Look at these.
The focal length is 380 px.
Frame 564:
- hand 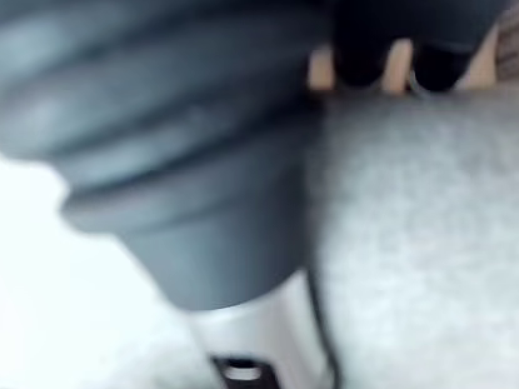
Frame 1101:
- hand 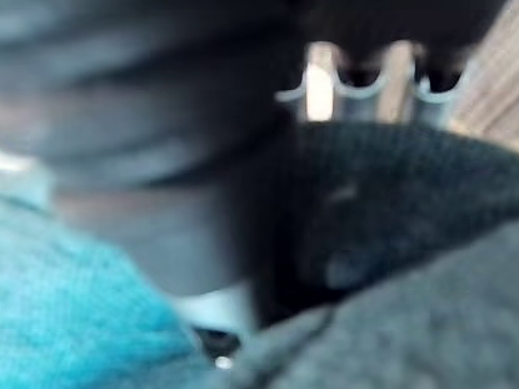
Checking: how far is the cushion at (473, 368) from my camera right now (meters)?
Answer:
~0.047 m.
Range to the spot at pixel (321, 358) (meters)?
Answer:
~0.060 m.
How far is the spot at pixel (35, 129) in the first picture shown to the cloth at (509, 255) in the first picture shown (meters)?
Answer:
~0.087 m.
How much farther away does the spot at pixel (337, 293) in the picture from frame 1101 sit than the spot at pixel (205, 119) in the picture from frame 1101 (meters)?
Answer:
~0.021 m.
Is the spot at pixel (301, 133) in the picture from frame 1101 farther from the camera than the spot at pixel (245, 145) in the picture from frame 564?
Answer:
Yes.
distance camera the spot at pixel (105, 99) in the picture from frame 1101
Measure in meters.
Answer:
~0.057 m.
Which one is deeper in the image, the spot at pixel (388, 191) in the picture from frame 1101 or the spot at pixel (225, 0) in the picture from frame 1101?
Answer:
The spot at pixel (388, 191) in the picture from frame 1101.
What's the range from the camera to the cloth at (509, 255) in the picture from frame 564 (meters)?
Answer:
~0.068 m.
